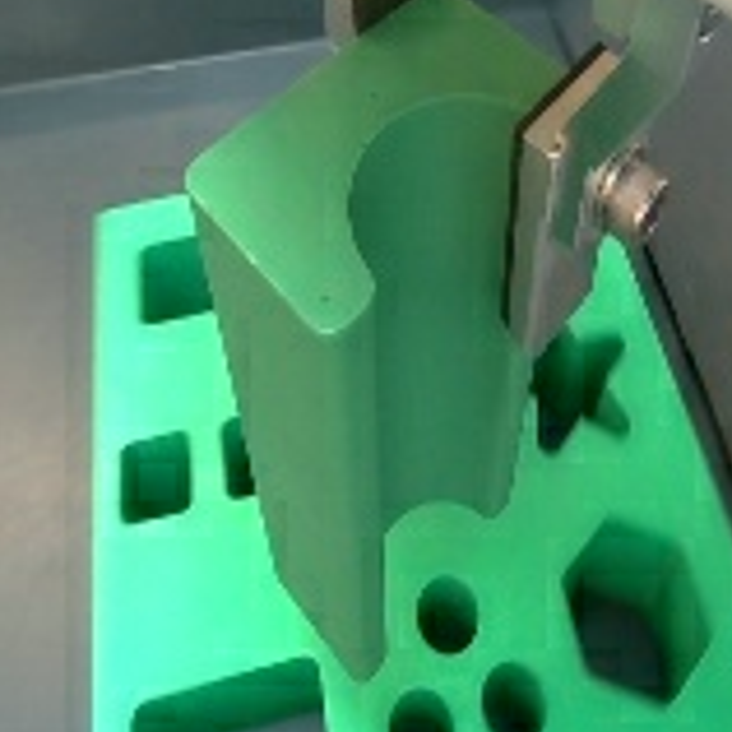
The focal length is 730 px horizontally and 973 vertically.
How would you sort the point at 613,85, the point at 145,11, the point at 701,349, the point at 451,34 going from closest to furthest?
the point at 613,85
the point at 451,34
the point at 701,349
the point at 145,11

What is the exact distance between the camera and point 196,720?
0.258 m

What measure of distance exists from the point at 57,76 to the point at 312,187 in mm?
397

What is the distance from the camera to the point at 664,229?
1.211 ft

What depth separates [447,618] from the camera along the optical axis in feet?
0.870

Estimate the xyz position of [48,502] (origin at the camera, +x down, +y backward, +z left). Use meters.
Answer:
(0.045, -0.328, 0.139)

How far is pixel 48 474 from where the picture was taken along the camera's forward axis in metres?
0.334

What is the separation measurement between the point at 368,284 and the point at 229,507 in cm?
17.5

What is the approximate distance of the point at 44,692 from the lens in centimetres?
29.1

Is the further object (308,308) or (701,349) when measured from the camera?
(701,349)

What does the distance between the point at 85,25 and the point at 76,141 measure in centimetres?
5.4

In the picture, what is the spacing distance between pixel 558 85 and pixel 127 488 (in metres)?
0.220

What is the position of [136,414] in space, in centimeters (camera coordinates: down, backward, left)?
(1.4, -28.8, 8.8)

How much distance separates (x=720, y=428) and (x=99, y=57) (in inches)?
15.18

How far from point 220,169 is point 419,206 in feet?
0.118

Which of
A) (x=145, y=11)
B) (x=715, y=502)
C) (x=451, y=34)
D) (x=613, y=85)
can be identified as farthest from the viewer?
(x=145, y=11)

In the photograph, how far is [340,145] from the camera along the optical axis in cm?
12.1

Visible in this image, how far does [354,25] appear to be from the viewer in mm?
126

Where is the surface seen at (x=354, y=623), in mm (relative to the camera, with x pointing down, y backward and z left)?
(45, -169, 2)

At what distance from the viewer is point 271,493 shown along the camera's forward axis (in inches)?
6.44

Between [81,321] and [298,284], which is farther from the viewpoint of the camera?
[81,321]

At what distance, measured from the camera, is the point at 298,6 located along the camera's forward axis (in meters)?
0.450

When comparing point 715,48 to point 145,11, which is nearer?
point 715,48
